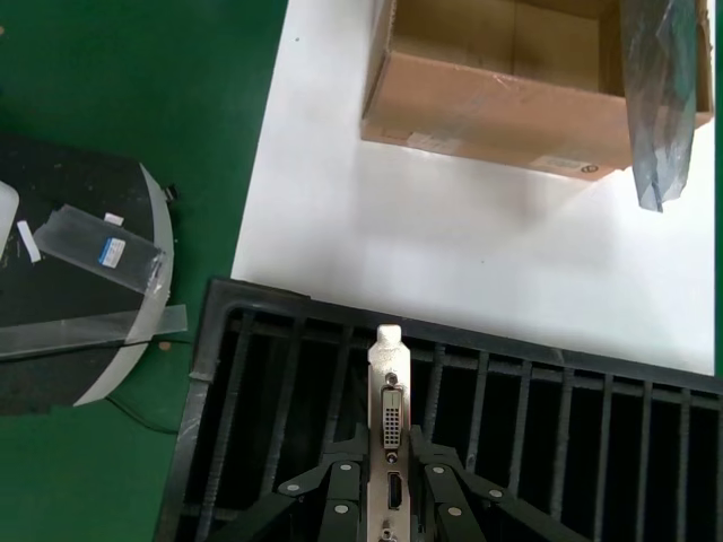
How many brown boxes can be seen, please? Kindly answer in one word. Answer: One
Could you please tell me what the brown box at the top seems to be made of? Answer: Cardboard
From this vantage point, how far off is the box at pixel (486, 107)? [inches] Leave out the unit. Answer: 16.5
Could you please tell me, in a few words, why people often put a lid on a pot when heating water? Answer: To heat it faster
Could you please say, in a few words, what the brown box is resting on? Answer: A flat white surface
